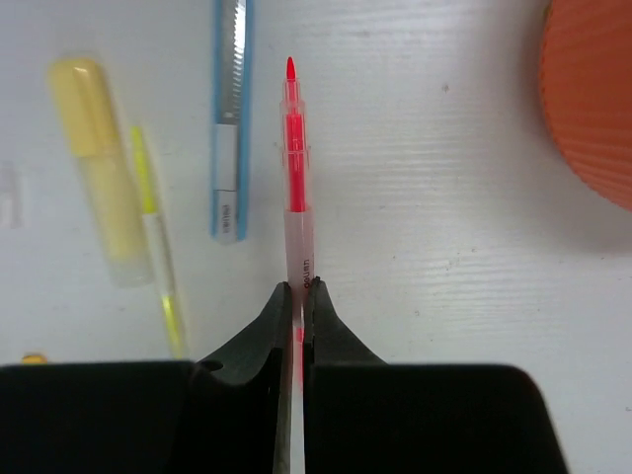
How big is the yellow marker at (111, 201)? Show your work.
True span ≈ 11.9 cm
Edge pixels: (70, 59), (136, 283)
Span in the image = sqrt((136 - 70)^2 + (283 - 59)^2) = 234 px
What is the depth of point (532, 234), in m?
0.21
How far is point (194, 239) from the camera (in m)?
0.22
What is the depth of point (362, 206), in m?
0.21
